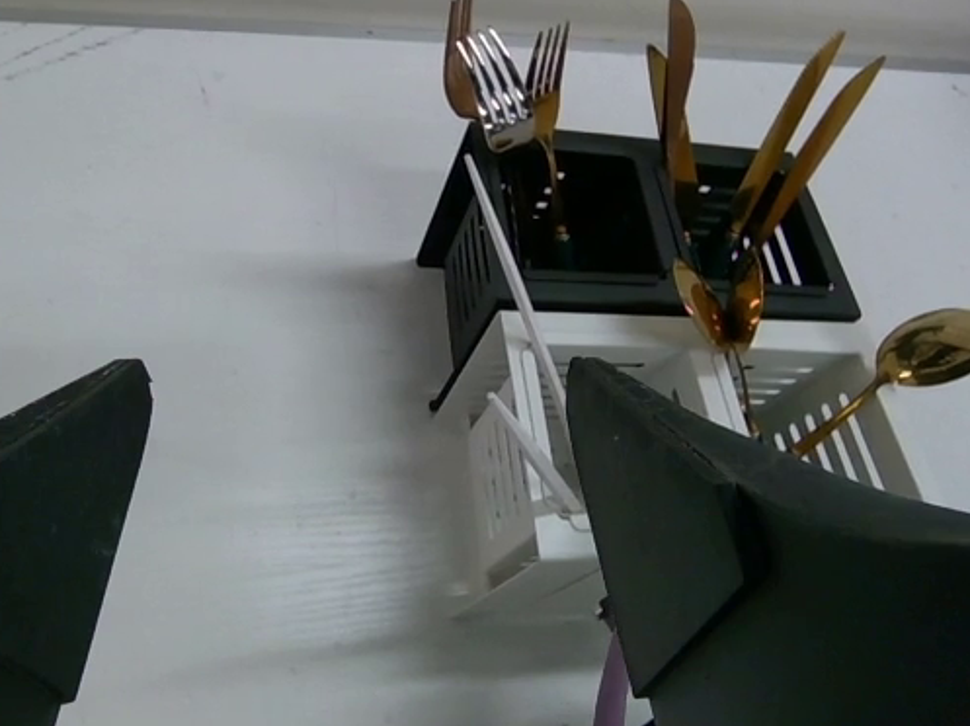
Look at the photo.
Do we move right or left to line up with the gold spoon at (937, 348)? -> right
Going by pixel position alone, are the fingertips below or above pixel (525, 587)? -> Above
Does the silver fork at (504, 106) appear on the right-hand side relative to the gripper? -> Yes
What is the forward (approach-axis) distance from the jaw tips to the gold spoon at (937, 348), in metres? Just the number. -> 0.103
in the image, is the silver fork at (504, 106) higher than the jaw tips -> Yes
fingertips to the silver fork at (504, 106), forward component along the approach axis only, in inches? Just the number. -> 8.4
